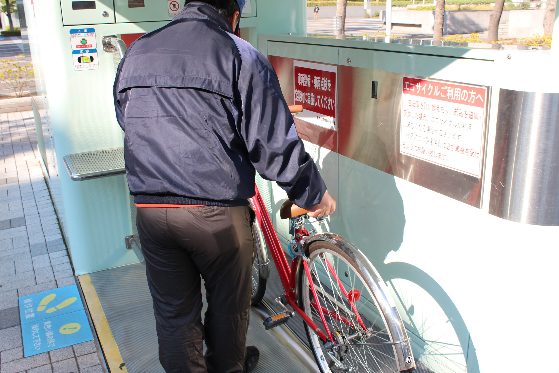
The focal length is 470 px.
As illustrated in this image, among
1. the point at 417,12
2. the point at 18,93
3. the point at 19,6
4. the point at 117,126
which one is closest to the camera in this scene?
the point at 117,126

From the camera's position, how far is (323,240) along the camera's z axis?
2.24 meters

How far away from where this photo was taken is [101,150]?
137 inches

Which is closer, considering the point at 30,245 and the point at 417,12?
the point at 30,245

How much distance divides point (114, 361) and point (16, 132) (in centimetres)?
659

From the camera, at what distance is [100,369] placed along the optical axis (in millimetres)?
2604

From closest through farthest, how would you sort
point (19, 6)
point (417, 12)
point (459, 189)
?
point (459, 189) → point (19, 6) → point (417, 12)

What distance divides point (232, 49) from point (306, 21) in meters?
2.27

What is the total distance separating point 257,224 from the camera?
276 centimetres

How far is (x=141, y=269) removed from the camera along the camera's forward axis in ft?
12.1

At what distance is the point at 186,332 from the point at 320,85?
66.7 inches

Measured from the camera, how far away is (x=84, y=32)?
3154 millimetres

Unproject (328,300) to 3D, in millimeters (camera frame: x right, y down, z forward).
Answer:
(263, 610, 2510)

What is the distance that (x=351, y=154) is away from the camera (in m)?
2.81

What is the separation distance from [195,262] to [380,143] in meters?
1.20

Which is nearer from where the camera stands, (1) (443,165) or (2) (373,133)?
(1) (443,165)

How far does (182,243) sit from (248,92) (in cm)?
67

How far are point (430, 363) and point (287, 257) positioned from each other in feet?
5.20

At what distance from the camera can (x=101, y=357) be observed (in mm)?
2697

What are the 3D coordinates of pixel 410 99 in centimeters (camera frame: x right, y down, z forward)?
(64, -43, 228)

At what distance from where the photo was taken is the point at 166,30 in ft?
5.93

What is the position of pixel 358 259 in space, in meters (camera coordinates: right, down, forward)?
(0.35, 0.32, 2.06)

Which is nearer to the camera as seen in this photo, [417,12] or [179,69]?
[179,69]
